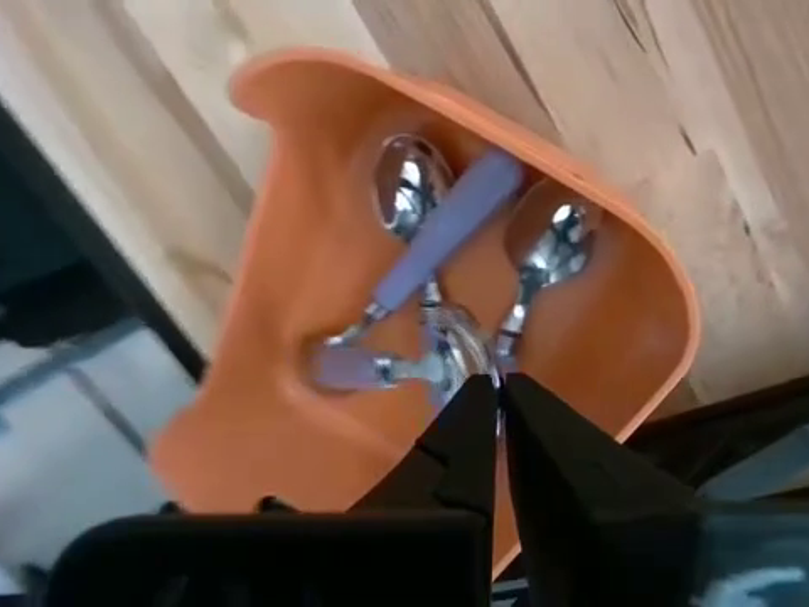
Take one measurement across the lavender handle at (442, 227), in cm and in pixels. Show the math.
True size ≈ 1.7 cm
Edges: (429, 214), (460, 245)
Size in pixels = √((460 − 429)² + (245 − 214)²) = 44 px
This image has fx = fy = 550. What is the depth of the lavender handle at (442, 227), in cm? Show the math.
Distance = focal length × true size ÷ size in pixels = 550 × 1.7 ÷ 44 = 21.2 cm
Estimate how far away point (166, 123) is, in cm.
25.0
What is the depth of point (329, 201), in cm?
23.2
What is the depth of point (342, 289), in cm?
25.5
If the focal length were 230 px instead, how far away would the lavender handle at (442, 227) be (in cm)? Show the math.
Distance = focal length × true size ÷ size in pixels = 230 × 1.7 ÷ 44 = 8.9 cm
